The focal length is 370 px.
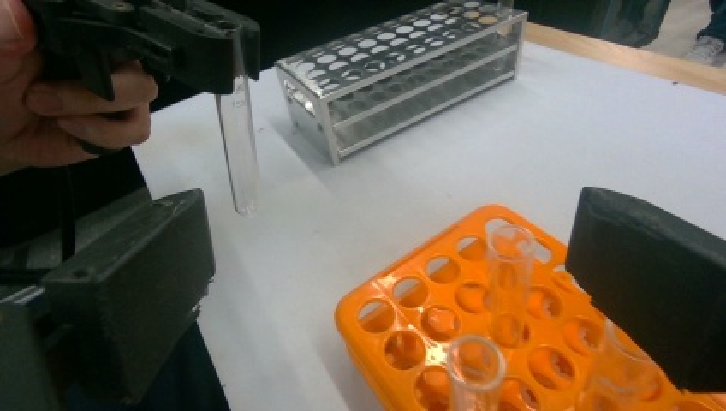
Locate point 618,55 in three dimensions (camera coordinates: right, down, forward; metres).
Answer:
(0.331, -0.193, 0.477)

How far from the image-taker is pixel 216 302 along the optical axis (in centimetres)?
26.5

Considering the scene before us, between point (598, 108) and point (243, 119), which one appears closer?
point (243, 119)

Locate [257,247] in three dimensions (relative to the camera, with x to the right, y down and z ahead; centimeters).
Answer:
(-8.3, 3.4, 29.6)

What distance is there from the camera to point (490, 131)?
0.36m

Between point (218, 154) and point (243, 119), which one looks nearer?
point (243, 119)

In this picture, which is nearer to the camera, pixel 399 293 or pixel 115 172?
pixel 399 293

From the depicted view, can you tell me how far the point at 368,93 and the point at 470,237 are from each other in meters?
0.19

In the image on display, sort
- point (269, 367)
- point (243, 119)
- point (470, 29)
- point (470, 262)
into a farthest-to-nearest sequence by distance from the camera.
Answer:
1. point (470, 29)
2. point (269, 367)
3. point (470, 262)
4. point (243, 119)

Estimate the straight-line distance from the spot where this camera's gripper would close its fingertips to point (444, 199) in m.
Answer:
0.20

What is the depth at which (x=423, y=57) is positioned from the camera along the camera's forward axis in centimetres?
34.1

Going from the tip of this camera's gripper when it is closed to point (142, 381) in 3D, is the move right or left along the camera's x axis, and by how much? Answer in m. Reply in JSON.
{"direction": "left", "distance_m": 0.046}

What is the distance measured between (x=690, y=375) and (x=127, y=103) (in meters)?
0.26

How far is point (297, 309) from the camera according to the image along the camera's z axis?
0.25 metres

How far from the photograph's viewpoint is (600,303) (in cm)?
7.9

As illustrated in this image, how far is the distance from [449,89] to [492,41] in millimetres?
66

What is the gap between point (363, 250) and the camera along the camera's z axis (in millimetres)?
278

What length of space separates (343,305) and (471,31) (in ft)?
0.99

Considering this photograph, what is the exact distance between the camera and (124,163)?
1.35 metres

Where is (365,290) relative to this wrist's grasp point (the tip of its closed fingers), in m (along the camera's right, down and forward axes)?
(-0.007, 0.039, 0.085)

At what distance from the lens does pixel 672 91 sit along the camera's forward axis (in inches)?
14.59

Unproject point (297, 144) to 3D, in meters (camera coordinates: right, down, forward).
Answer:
(-0.069, -0.063, 0.391)

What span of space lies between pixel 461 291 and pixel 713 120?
321 millimetres

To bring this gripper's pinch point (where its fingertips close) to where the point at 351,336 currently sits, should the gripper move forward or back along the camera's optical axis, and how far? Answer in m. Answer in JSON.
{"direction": "forward", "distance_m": 0.069}

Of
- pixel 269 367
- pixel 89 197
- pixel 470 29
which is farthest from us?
pixel 89 197

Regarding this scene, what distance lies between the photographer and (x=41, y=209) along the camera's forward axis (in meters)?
1.31

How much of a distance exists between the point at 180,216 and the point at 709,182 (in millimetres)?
364
